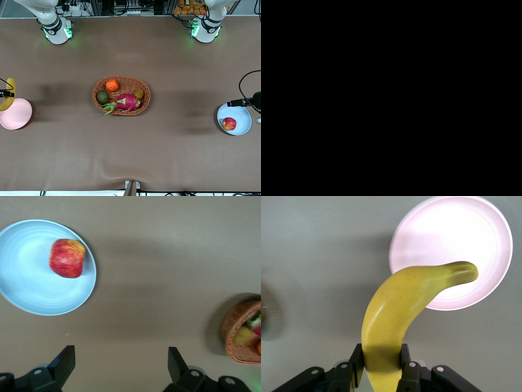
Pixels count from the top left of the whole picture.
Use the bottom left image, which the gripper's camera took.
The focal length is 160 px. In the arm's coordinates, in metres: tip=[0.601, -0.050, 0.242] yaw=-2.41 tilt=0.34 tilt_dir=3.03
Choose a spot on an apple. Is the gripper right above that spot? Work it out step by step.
Apple: at (67, 257)
Going straight down, the gripper lands at: (104, 288)
Offset right in the image ≈ -0.063 m
Offset up in the image ≈ 0.087 m
Image right, in the arm's axes = (cos(yaw), sin(yaw)) = (cos(-2.41), sin(-2.41)) = (-0.744, -0.668)
Image up, in the arm's axes = (-sin(yaw), cos(yaw)) = (0.668, -0.744)
Move = offset right × image right + offset up × image up = -0.063 × (-0.744, -0.668) + 0.087 × (0.668, -0.744) = (0.105, -0.023) m
Target = tip + move = (0.601, -0.050) + (0.105, -0.023) = (0.706, -0.073) m
Length of the move = √(0.105² + (-0.023)²) = 0.107 m
Lined up (within 0.02 m)? 0.107 ≥ 0.02, so no
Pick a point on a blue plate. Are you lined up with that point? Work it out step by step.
Blue plate: at (24, 290)
Going straight down, the gripper lands at: (104, 288)
Offset right in the image ≈ -0.173 m
Offset up in the image ≈ 0.015 m
Image right, in the arm's axes = (cos(yaw), sin(yaw)) = (cos(-2.41), sin(-2.41)) = (-0.744, -0.668)
Image up, in the arm's axes = (-sin(yaw), cos(yaw)) = (0.668, -0.744)
Move = offset right × image right + offset up × image up = -0.173 × (-0.744, -0.668) + 0.015 × (0.668, -0.744) = (0.139, 0.104) m
Target = tip + move = (0.601, -0.050) + (0.139, 0.104) = (0.740, 0.054) m
Length of the move = √(0.139² + 0.104²) = 0.174 m
Lined up (within 0.02 m)? 0.174 ≥ 0.02, so no
